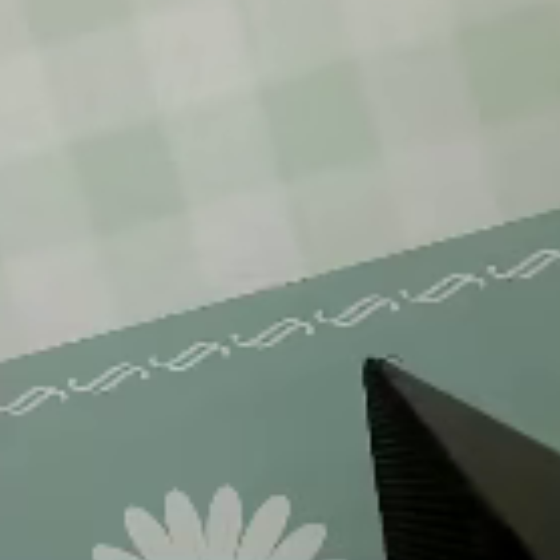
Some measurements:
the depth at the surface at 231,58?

about 369 mm

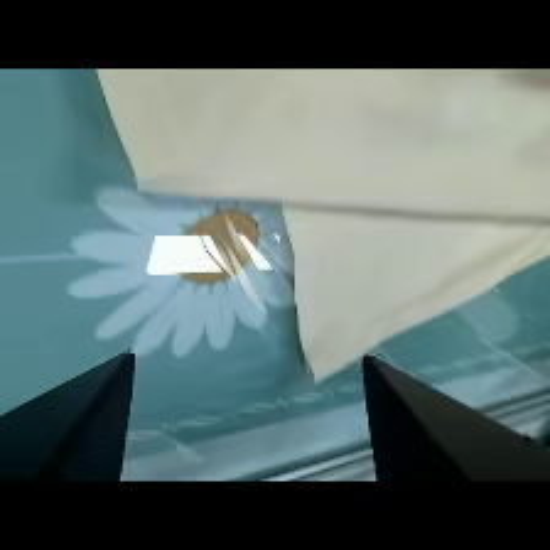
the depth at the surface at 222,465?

about 362 mm

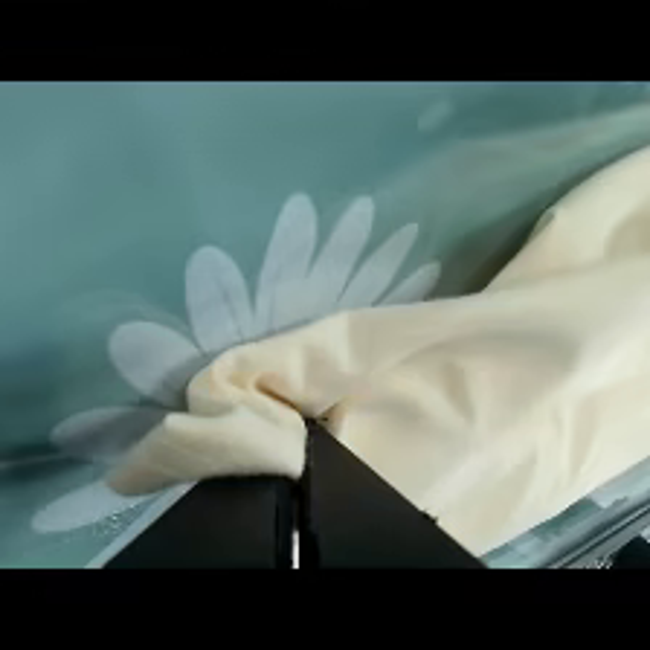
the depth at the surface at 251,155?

about 118 mm

